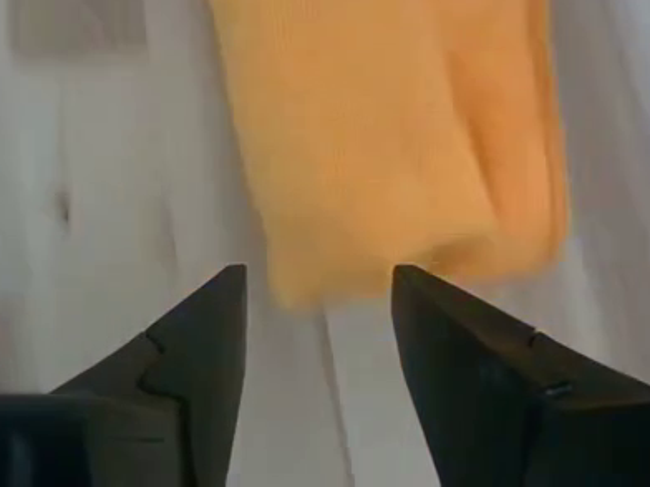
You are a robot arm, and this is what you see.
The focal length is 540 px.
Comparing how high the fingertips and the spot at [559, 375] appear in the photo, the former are higher.
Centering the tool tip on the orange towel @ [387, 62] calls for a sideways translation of 0.027 m to the right.
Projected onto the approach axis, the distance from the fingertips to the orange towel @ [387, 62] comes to 0.075 m.
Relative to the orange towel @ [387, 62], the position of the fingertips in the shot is lower.
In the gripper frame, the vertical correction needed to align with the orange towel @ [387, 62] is 0.035 m up.
